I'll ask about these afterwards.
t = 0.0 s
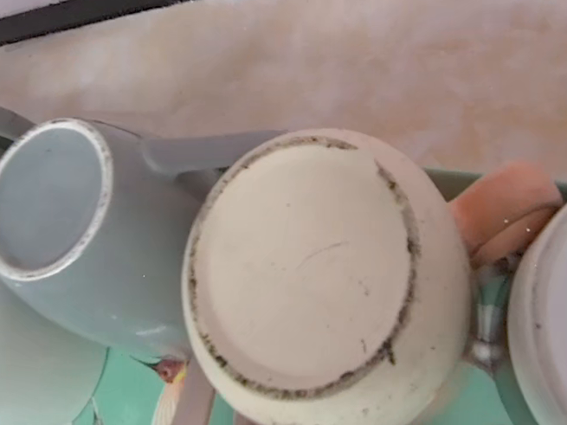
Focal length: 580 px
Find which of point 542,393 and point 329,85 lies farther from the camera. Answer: point 329,85
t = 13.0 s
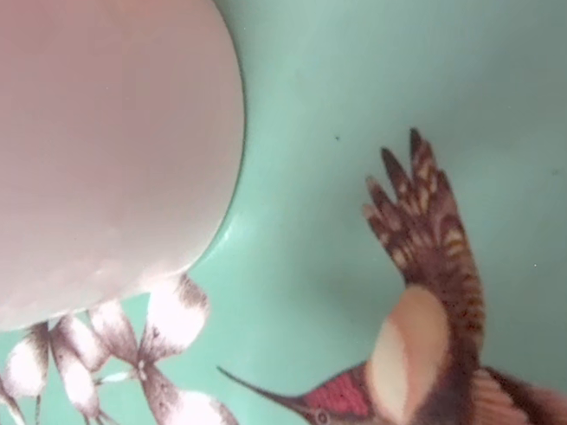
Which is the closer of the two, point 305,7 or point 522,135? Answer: point 522,135
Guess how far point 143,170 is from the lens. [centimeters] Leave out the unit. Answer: 10.9
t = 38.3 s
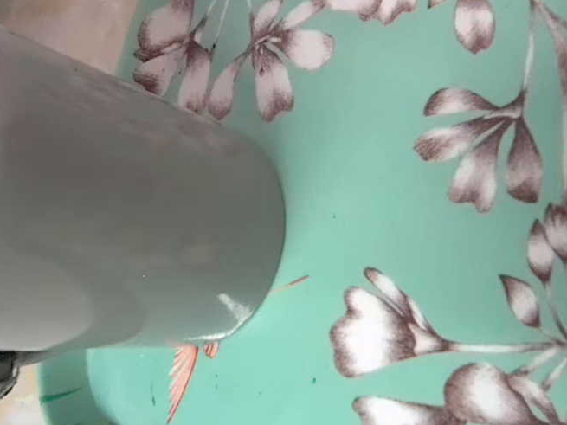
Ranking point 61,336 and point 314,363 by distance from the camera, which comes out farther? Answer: point 314,363
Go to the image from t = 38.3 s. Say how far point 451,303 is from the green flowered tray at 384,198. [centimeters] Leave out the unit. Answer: 3.9
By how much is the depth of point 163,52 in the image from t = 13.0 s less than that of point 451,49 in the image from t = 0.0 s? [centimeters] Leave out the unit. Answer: 16.2
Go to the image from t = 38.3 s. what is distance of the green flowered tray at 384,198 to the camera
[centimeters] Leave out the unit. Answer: 20.1
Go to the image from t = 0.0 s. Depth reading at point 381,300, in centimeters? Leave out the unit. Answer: 15.7
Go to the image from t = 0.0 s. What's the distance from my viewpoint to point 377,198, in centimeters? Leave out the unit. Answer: 16.4
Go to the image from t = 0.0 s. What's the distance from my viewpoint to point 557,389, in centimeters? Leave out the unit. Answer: 13.2
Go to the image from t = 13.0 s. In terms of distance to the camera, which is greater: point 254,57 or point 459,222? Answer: point 254,57
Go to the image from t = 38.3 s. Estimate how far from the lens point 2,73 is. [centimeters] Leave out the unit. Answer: 13.6
